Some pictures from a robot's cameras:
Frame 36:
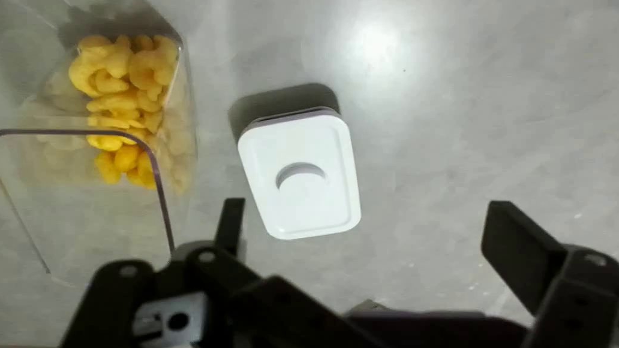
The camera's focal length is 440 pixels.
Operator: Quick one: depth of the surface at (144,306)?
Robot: Around 100 millimetres
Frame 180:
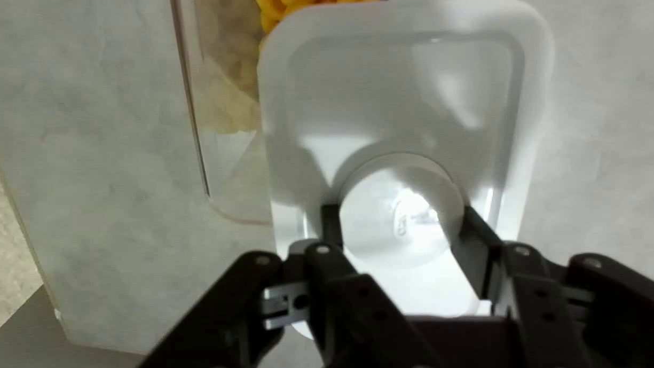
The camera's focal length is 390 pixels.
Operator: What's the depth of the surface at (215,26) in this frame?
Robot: Around 340 millimetres
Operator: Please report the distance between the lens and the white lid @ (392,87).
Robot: Around 140 millimetres
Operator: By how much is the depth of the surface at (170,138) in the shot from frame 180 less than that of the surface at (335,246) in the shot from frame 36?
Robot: 160 millimetres
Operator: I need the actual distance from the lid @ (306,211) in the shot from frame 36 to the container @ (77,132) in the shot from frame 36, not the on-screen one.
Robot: Around 261 millimetres
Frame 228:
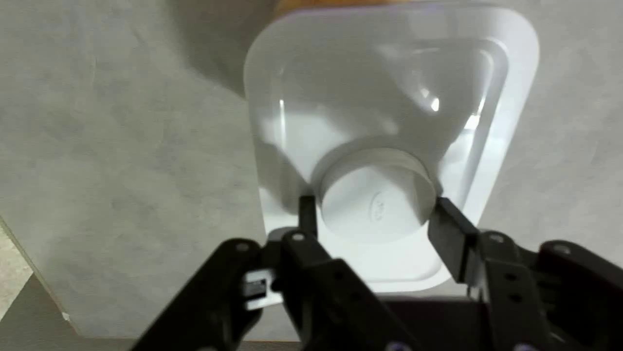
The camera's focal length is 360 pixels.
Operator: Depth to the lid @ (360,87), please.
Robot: Around 136 millimetres
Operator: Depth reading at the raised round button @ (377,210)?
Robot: Around 161 millimetres
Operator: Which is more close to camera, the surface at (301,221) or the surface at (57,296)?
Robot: The surface at (301,221)
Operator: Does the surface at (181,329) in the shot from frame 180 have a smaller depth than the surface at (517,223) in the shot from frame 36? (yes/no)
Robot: Yes
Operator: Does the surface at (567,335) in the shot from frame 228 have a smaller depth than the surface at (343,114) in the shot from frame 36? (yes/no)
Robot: Yes
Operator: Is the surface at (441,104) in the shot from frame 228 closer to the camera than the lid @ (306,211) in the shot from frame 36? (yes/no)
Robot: Yes
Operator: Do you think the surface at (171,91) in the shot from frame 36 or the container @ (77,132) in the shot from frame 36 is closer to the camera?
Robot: The container @ (77,132) in the shot from frame 36
